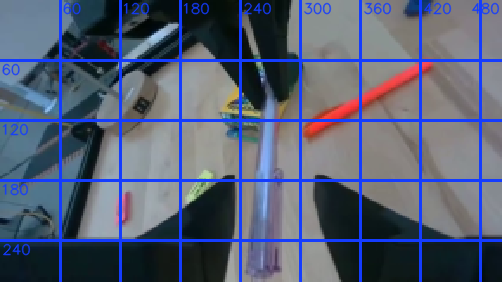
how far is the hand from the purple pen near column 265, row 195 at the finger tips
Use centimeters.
1.1 centimeters

